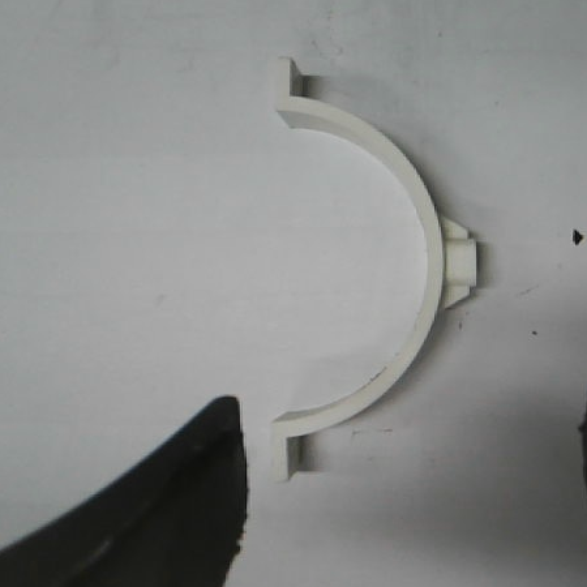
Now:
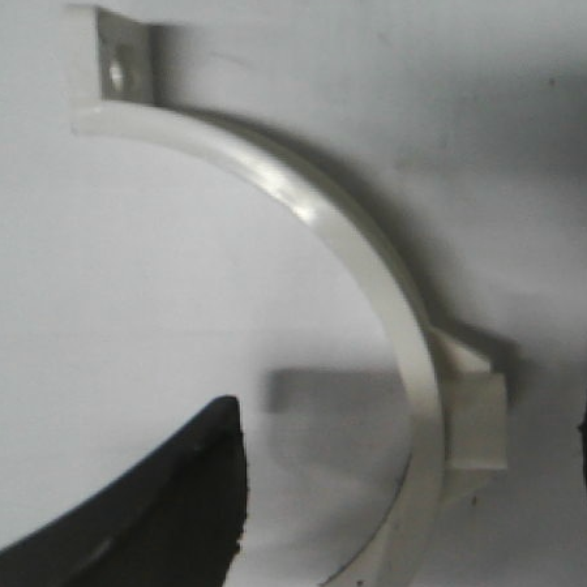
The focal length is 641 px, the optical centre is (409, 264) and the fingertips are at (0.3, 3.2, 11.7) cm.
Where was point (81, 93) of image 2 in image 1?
[282, 93]
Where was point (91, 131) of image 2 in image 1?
[284, 109]
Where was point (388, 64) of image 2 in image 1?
[417, 95]
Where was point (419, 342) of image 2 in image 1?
[433, 211]
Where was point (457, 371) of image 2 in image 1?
[450, 236]
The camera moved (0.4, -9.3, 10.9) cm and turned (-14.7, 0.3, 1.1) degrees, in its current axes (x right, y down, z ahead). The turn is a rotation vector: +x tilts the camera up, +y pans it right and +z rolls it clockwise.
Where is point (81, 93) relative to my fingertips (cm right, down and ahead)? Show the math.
In image 1: (282, 93)
Lens distortion: small
Corrected for the turn = (282, 93) rotated by (14.7, -0.3, -1.1) degrees = (259, -98)
Shift in y = -98 - 93 = -191 px
Pixels from centre = -98 - 264 = -362 px
Depth = (focal length * move down - pixels from centre * move ahead) / shift = (641 * (-9.3) - (-362) * 10.9) / (-191) = (-5961.3 - (-3945.8)) / (-191) = -2015.5 / (-191) = 10.6 cm
Right of the camera = (x - centre x) * depth / focal length = (81 - 409) * 10.6 / 641 = -5.4 cm
Down from the camera = (y - centre y) * depth / focal length = (93 - 264) * 10.6 / 641 = -2.8 cm
From the fingertips = (right, down, depth) - fingertips = (-5.4, -2.8, 10.6) - (0.3, 3.2, 11.7) = (-5.7, -6.0, -1.1) cm
Between the fingers? no
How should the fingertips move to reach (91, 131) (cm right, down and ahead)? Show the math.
In image 1: (284, 109)
Lens distortion: small
Corrected for the turn = (284, 109) rotated by (14.7, -0.3, -1.1) degrees = (262, -78)
Shift in y = -78 - 131 = -209 px
Pixels from centre = -78 - 264 = -342 px
Depth = (focal length * move down - pixels from centre * move ahead) / shift = (641 * (-9.3) - (-342) * 10.9) / (-209) = (-5961.3 - (-3727.8)) / (-209) = -2233.5 / (-209) = 10.7 cm
Right of the camera = (x - centre x) * depth / focal length = (91 - 409) * 10.7 / 641 = -5.3 cm
Down from the camera = (y - centre y) * depth / focal length = (131 - 264) * 10.7 / 641 = -2.2 cm
From the fingertips = (right, down, depth) - fingertips = (-5.3, -2.2, 10.7) - (0.3, 3.2, 11.7) = (-5.6, -5.4, -1.0) cm
Between the fingers? no
